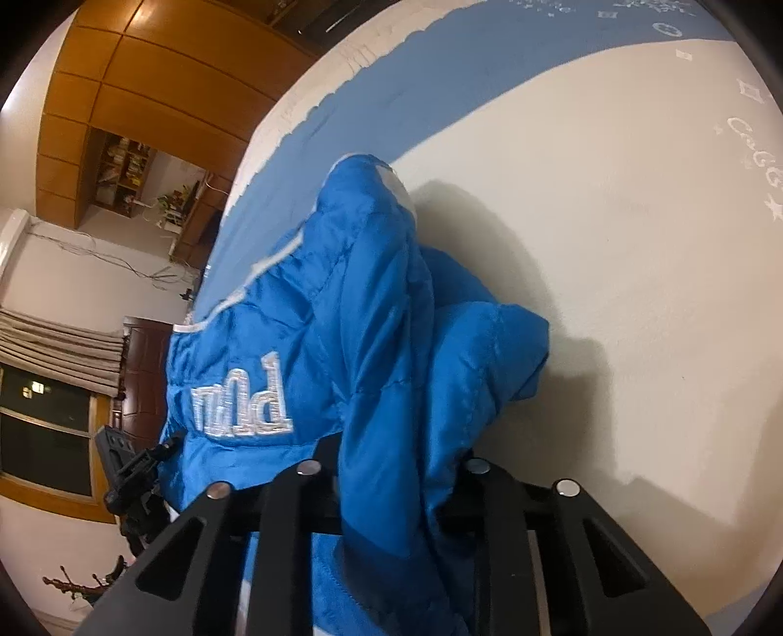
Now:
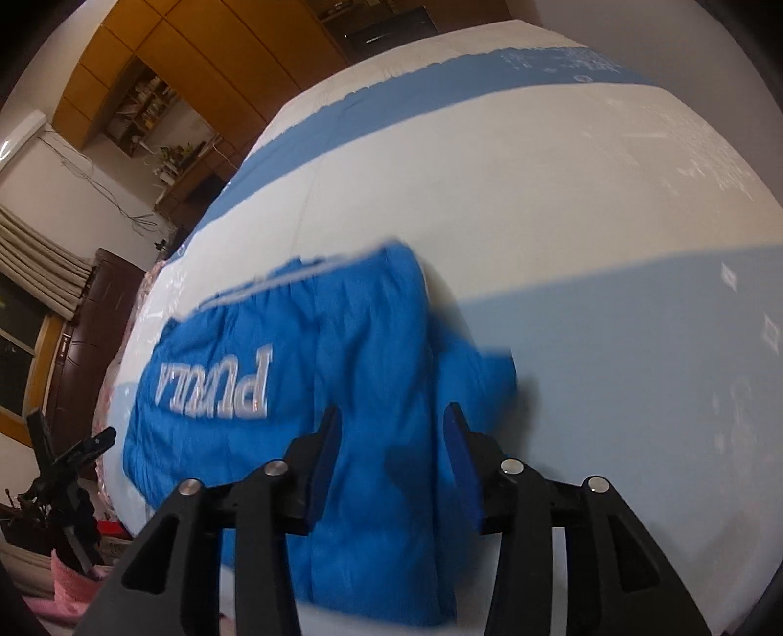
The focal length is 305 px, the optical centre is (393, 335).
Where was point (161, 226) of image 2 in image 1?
[182, 274]
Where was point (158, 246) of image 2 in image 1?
[184, 296]
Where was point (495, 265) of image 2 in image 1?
[605, 332]
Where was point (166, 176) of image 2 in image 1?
[171, 226]
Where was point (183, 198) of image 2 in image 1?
[196, 242]
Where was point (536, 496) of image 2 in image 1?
on the gripper
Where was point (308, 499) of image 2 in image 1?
on the gripper
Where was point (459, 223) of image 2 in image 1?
[522, 249]
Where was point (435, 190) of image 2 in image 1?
[464, 191]
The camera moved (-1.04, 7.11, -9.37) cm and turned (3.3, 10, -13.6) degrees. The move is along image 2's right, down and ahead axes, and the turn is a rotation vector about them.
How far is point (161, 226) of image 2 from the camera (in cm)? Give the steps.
Match in image 1: (182, 274)
Lens distortion: too large to triangulate
Depth by eye ~ 200.5 cm
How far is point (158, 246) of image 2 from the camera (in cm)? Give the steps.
Match in image 1: (184, 296)
Lens distortion: too large to triangulate
Depth by eye ~ 198.1 cm
